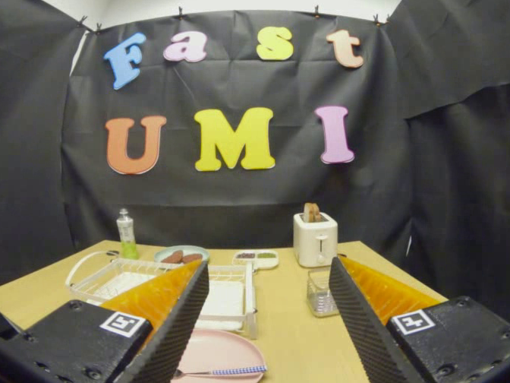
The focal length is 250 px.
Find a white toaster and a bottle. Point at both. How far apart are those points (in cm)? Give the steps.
White toaster: pixel (315, 234), depth: about 73.8 cm
Bottle: pixel (127, 226), depth: about 75.0 cm
Difference across the image: about 65.8 cm
Depth difference = 75.0 - 73.8 = 1.2 cm
Straight-line distance = sqrt(difference across the image^2 + depth difference^2) = sqrt(65.8^2 + 1.2^2) = 65.8 cm
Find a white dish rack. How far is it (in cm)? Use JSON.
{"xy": [224, 319], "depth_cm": 35.2}
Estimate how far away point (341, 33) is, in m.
1.165
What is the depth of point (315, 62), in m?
1.146
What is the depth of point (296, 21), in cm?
115.7
